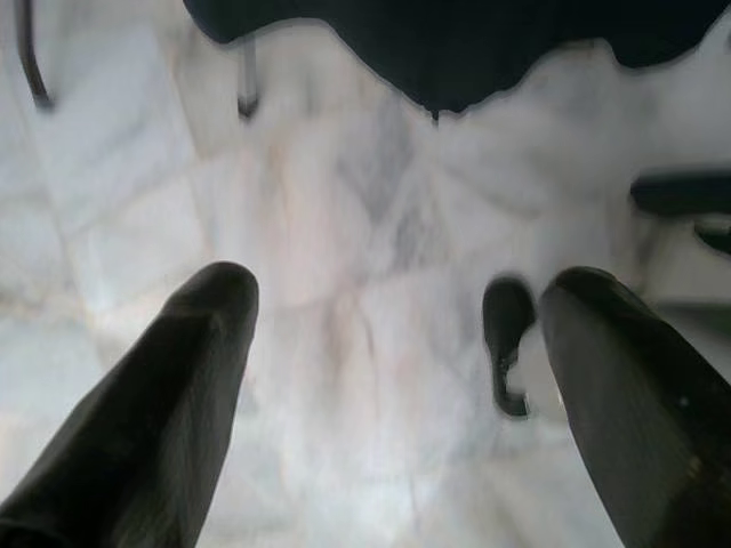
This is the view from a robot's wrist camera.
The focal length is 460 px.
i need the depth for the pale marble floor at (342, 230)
Around 67.4 cm
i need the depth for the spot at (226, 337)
Around 7.8 cm
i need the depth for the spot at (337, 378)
Around 67.2 cm
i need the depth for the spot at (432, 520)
Around 64.3 cm
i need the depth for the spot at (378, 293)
Around 66.4 cm
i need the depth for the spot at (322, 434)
Around 67.4 cm
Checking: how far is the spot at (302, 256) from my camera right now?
Around 68.4 cm
